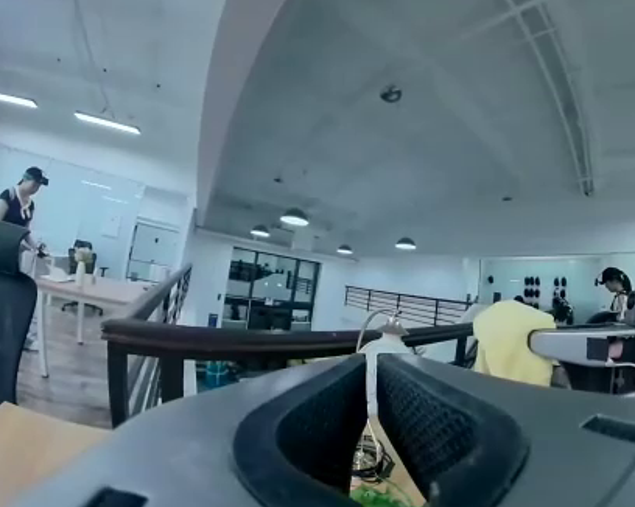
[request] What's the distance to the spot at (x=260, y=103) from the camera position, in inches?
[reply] 124.1
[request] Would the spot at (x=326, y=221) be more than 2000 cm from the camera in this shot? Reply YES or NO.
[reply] NO
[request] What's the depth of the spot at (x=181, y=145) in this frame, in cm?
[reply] 427.4
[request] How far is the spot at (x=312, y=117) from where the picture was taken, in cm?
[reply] 329.1
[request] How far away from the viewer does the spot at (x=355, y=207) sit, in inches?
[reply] 255.5
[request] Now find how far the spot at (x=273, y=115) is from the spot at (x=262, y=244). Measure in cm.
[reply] 452.7
